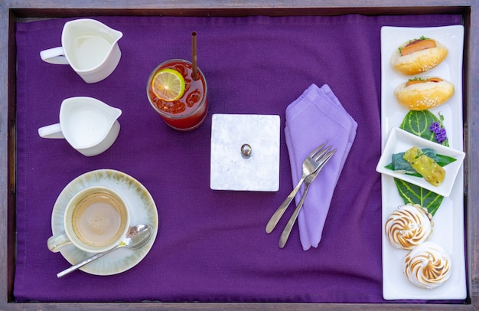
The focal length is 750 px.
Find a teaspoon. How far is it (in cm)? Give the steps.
Location: (127, 242)
Edge pixels: (57, 276), (151, 229)
Size in the image = √((151 − 57)² + (276 − 229)²) = 105 px
Actual size ≈ 14.5 cm
Distance = focal length × actual size / size in the image = 750 × 14.5 / 105 = 103.6 cm
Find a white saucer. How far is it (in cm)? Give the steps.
Location: (136, 217)
Edge pixels: (105, 274), (113, 170)
Size in the image = √((113 − 105)² + (274 − 170)²) = 104 px
Actual size ≈ 14.5 cm
Distance = focal length × actual size / size in the image = 750 × 14.5 / 104 = 104.6 cm
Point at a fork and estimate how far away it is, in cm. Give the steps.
Location: (303, 198)
Edge pixels: (279, 247), (333, 149)
Size in the image = √((333 − 279)² + (247 − 149)²) = 112 px
Actual size ≈ 15.5 cm
Distance = focal length × actual size / size in the image = 750 × 15.5 / 112 = 103.8 cm
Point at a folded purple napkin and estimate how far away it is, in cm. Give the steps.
Location: (304, 139)
Edge pixels: (314, 247), (324, 84)
Size in the image = √((324 − 314)² + (247 − 84)²) = 163 px
Actual size ≈ 22.7 cm
Distance = focal length × actual size / size in the image = 750 × 22.7 / 163 = 104.4 cm
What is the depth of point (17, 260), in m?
1.05
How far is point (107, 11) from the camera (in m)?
1.06
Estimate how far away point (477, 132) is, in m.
1.04
